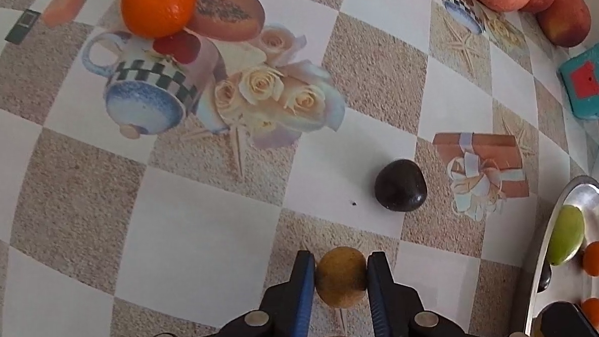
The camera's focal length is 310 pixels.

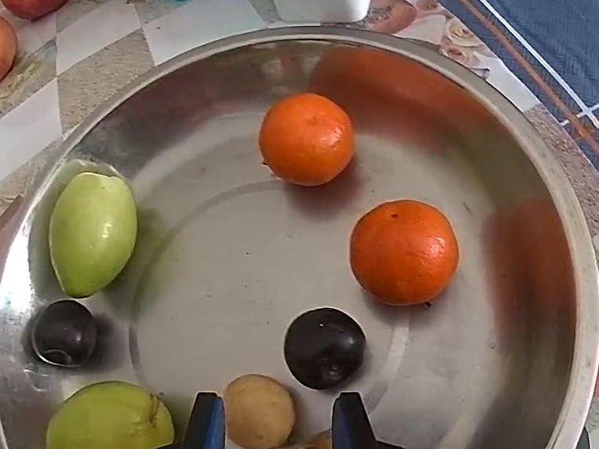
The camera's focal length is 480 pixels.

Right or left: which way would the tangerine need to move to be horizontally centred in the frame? Left
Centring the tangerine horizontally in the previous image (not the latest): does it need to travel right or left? Right
